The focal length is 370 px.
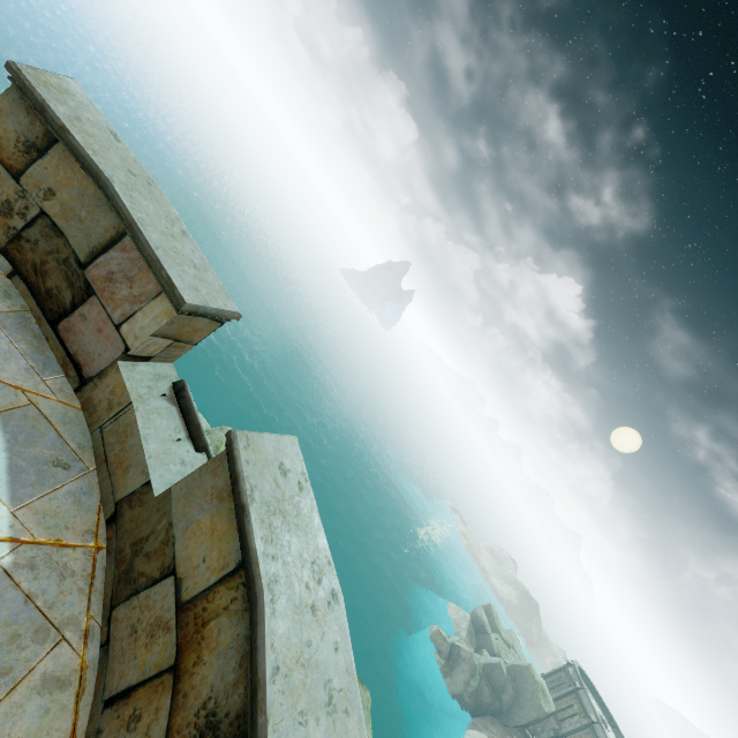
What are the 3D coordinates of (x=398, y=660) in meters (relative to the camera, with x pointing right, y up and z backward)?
(3.33, -33.02, -41.84)

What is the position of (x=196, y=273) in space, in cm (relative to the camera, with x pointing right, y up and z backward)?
(-162, 89, -346)

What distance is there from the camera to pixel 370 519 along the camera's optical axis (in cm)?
6581

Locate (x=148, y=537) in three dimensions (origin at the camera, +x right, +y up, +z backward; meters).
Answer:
(-1.61, -1.23, -2.69)

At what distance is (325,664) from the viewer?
6.59 feet

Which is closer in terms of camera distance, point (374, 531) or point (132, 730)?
point (132, 730)

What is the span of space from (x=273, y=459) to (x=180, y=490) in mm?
724

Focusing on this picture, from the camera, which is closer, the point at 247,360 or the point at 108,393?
the point at 108,393

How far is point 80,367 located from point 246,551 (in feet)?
8.39

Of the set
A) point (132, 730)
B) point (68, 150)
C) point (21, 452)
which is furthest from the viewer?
point (68, 150)

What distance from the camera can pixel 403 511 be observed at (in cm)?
7731

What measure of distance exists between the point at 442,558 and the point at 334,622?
7945 cm

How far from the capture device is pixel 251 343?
75750 mm

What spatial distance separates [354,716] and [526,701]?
5603 cm

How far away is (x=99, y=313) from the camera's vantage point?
3340mm

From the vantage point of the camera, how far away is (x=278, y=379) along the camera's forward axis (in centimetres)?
7244

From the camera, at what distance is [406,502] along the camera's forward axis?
79.4 meters

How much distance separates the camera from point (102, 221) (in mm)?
3297

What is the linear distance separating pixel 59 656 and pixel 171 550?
0.81m

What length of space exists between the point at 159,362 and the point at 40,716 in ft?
8.59

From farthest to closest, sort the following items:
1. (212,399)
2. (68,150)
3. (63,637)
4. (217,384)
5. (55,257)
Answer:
(217,384) > (212,399) > (55,257) > (68,150) > (63,637)

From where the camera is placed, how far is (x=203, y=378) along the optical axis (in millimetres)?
43531

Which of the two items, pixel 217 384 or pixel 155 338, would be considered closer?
pixel 155 338
